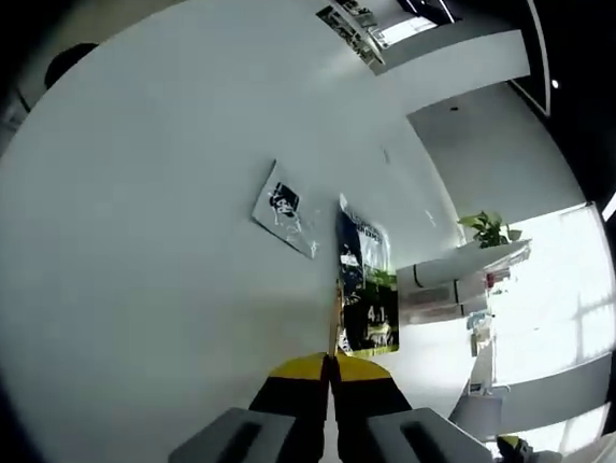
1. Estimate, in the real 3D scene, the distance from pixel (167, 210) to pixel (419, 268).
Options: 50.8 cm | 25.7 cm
25.7 cm
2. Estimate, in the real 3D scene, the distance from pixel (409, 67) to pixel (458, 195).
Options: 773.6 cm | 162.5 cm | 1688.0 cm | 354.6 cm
162.5 cm
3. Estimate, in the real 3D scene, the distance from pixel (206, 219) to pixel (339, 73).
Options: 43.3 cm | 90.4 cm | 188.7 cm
43.3 cm
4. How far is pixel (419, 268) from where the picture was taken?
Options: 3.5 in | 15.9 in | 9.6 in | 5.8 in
9.6 in
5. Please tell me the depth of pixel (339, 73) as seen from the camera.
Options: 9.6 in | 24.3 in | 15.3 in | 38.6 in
15.3 in
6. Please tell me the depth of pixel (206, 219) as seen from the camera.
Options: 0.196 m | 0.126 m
0.126 m
